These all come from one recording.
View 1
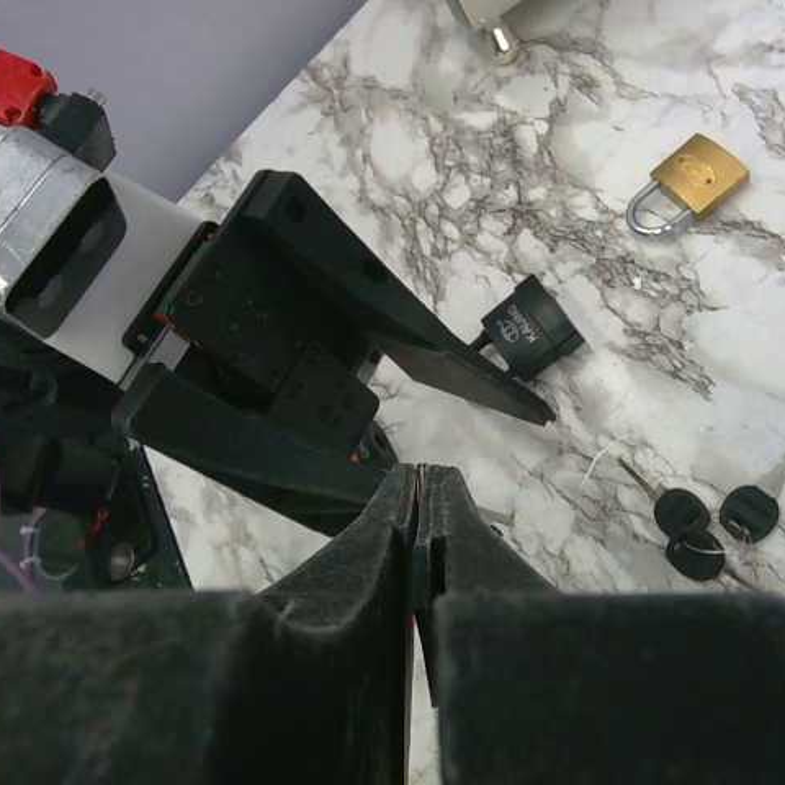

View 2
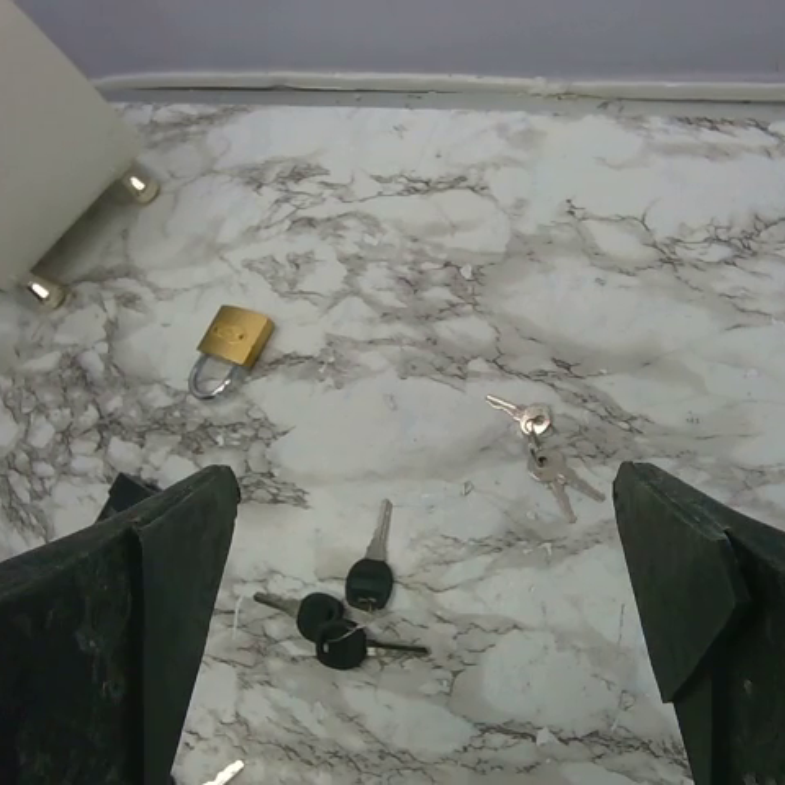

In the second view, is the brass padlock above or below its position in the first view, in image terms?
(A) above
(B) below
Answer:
(B)
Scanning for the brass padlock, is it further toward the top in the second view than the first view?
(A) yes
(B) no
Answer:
(B)
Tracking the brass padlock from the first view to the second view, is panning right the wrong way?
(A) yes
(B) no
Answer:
(A)
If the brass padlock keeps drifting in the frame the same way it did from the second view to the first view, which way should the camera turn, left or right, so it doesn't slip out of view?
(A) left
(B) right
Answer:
(B)
